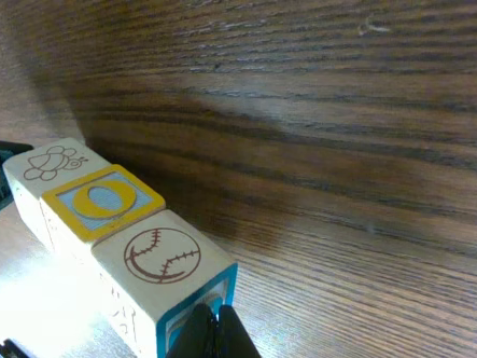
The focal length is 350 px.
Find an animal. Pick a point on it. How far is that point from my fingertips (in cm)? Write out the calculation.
Where the fingertips would meet: pixel (210, 321), depth ≈ 9.5 cm
Animal: pixel (55, 161), depth ≈ 12.8 cm
Forward = object depth - fingertip depth = 12.8 - 9.5 = 3.3 cm
Right of the fingertips ≈ -5.7 cm
Down from the fingertips ≈ -4.7 cm
Distance = sqrt(forward^2 + right^2 + down^2) = sqrt(3.3^2 + (-5.7)^2 + (-4.7)^2) = 8.1 cm
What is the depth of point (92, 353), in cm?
27.5
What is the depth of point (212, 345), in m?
0.081
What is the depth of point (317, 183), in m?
0.089
